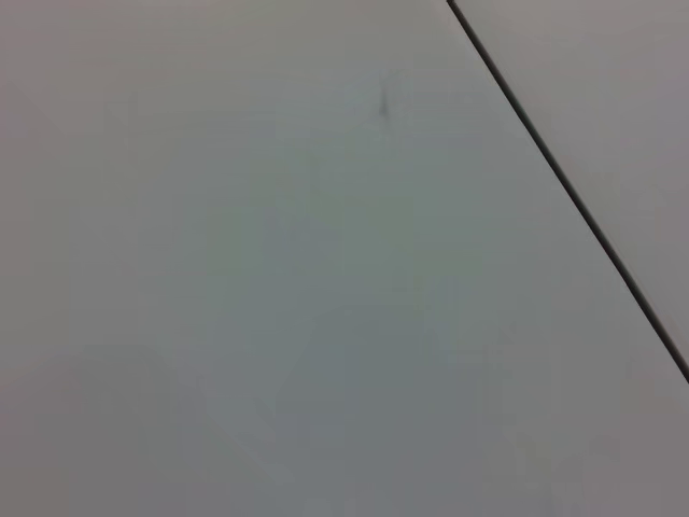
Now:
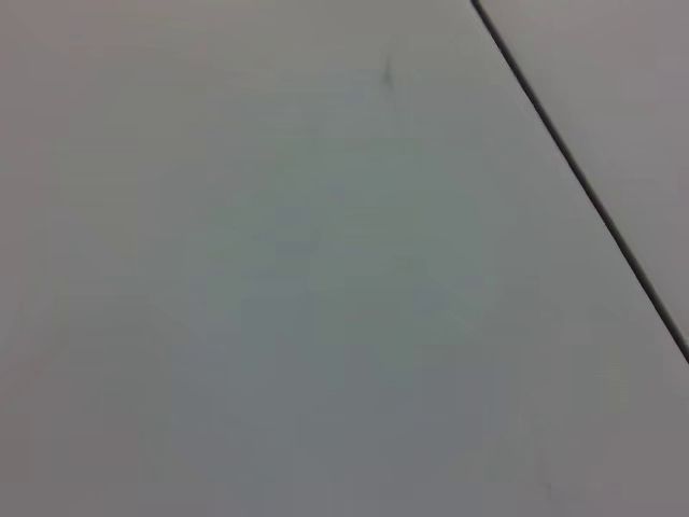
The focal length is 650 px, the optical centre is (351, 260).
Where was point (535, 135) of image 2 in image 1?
[525, 152]
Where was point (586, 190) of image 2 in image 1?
[576, 204]
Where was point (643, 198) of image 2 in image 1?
[632, 211]
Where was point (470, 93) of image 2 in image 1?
[462, 113]
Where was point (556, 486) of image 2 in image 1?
out of view
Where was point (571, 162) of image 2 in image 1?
[561, 177]
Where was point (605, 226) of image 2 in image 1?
[596, 239]
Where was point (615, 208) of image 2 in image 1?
[605, 221]
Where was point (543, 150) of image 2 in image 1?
[533, 166]
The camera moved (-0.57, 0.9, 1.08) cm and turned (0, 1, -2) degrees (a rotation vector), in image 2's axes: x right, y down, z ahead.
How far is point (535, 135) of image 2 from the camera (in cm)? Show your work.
Match in image 1: (525, 152)
Lens distortion: small
Without the rotation = (525, 152) rotated by (0, -1, 2) degrees = (517, 158)
Shift in y = 158 - 135 = 23 px
Pixels from centre = 158 - 260 = -102 px
Depth = (focal length * move down - pixels from centre * move ahead) / shift = (650 * 0.9 - (-102) * 1.08) / 23 = (585 - (-110.16)) / 23 = 695.16 / 23 = 30.2 cm
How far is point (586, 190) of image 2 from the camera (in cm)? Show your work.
Match in image 1: (576, 204)
Lens distortion: small
Without the rotation = (576, 204) rotated by (0, -1, 2) degrees = (565, 212)
Shift in y = 212 - 190 = 22 px
Pixels from centre = 212 - 260 = -48 px
Depth = (focal length * move down - pixels from centre * move ahead) / shift = (650 * 0.9 - (-48) * 1.08) / 22 = (585 - (-51.84)) / 22 = 636.84 / 22 = 28.9 cm
